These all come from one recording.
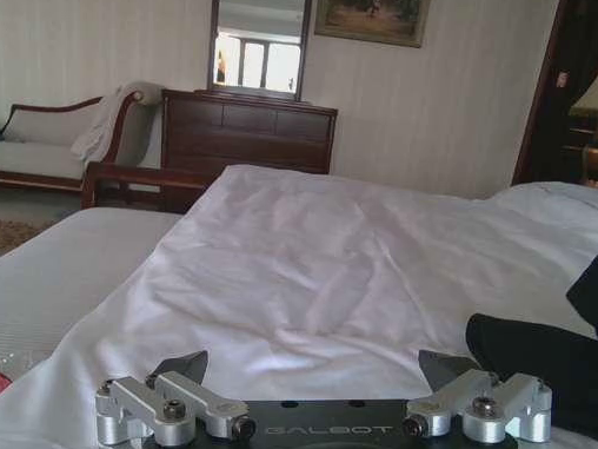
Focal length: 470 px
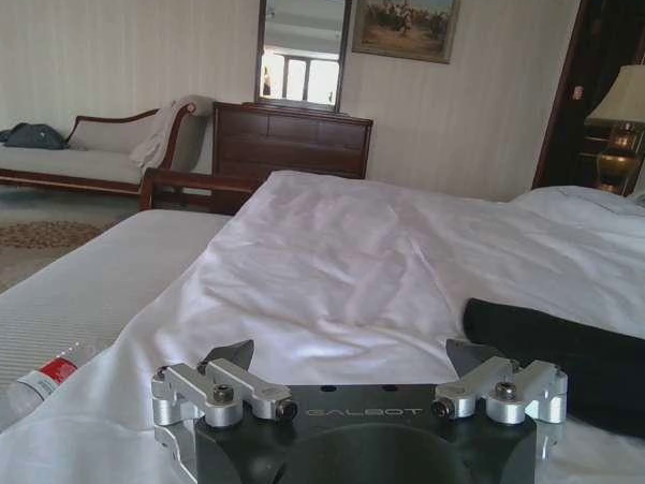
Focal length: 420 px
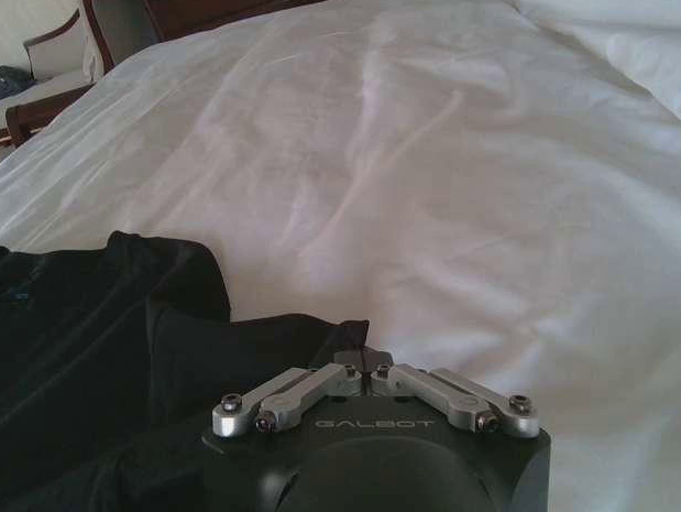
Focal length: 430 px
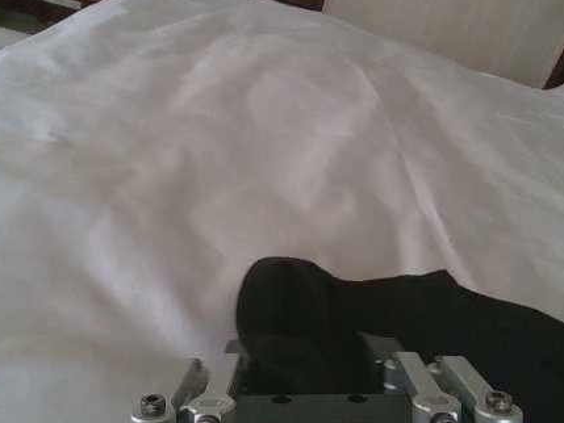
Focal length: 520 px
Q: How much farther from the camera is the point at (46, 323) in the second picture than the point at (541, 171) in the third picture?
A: 0.44 metres
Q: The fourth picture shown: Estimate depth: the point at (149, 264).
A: roughly 0.25 metres
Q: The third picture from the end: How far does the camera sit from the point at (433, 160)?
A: roughly 3.68 metres
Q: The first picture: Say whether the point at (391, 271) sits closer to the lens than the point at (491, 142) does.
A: yes
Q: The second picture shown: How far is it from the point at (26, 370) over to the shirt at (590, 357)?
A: roughly 0.79 metres
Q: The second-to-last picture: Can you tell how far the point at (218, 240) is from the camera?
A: roughly 0.40 metres
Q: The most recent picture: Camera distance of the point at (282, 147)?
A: roughly 0.43 metres
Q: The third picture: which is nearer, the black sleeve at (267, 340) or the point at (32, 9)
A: the black sleeve at (267, 340)
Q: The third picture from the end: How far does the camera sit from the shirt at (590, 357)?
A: roughly 0.49 metres
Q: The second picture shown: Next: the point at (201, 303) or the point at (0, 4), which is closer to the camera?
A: the point at (201, 303)
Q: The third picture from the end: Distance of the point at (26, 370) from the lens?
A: roughly 0.65 metres
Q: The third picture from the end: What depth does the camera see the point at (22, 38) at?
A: roughly 3.31 metres
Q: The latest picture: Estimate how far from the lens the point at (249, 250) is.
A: roughly 0.28 metres
